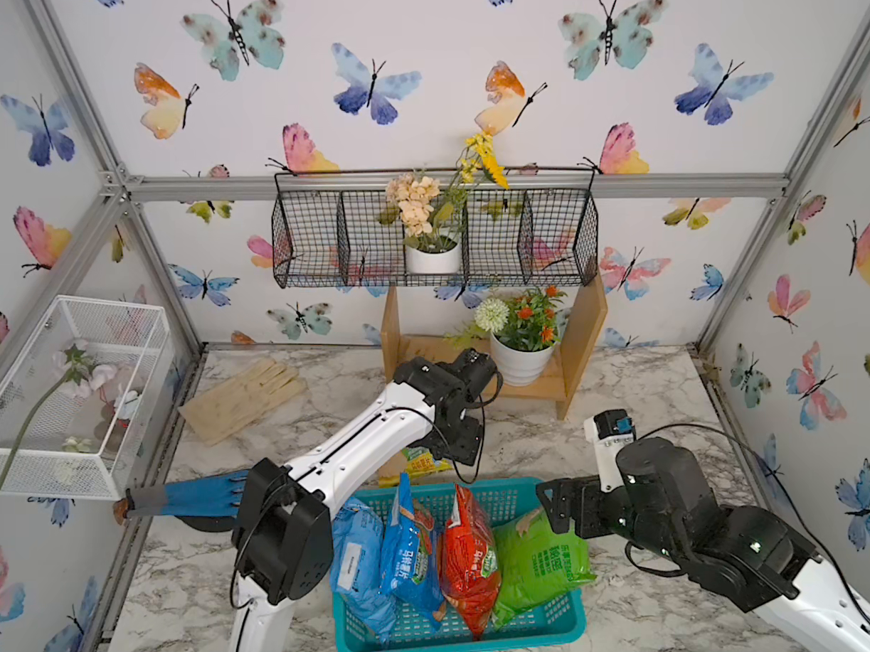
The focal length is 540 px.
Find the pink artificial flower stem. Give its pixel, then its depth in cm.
(81, 374), 76.1 cm
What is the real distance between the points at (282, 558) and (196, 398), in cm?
72.3
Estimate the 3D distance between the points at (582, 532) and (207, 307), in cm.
93.8
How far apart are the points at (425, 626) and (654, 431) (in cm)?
47.6
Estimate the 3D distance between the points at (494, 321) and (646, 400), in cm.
41.0
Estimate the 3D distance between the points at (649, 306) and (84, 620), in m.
1.214
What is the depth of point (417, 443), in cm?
80.4
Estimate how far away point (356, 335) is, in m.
1.220
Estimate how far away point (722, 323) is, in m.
1.193
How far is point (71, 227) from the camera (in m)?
0.860
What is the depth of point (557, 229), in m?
1.002
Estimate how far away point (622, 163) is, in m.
0.950
